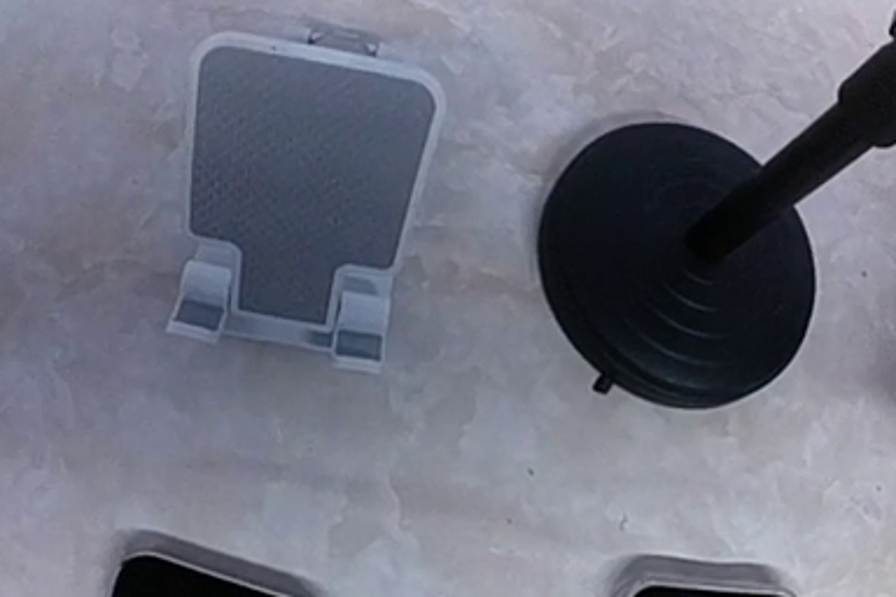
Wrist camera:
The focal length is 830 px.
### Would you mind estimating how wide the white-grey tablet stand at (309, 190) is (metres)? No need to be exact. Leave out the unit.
0.06

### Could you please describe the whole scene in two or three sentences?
A white and grey device stand with two front lips sits on a pale, mottled surface. To its right is a round black base with a black pole rising from it at an angle in the view. Two dark objects with lighter rims are partly visible along the bottom edge.

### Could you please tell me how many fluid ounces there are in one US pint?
There are 16 US fluid ounces in one US pint.

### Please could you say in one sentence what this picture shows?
The picture shows a white and grey device stand beside a round black base with a pole, on a pale mottled surface.

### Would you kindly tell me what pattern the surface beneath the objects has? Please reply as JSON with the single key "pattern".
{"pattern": "mottled, marble-like"}

